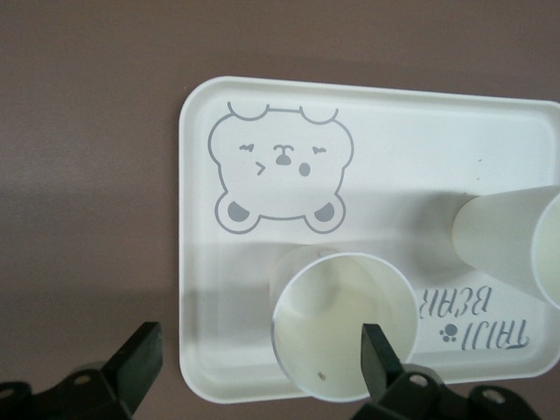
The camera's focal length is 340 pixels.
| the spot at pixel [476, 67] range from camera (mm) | 263 |
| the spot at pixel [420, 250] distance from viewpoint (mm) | 262 |
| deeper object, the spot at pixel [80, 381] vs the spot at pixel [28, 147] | spot at pixel [28, 147] |
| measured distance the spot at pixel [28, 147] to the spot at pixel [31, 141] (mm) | 4 |
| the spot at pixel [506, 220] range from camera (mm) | 212 |
